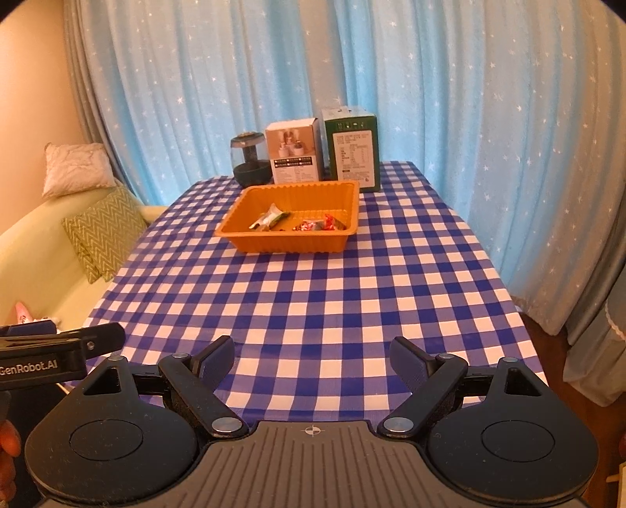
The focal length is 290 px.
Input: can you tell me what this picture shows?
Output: a table with a blue and white checkered cloth holds an orange basket, two boxes and a dark container, with pale curtains behind it and black gripper parts in the foreground.
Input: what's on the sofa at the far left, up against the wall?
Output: a light pinkish cushion
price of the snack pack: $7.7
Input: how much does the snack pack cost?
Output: the snack pack costs $7.7.
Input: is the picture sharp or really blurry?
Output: fairly sharp
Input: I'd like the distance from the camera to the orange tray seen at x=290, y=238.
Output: roughly 0.540 m
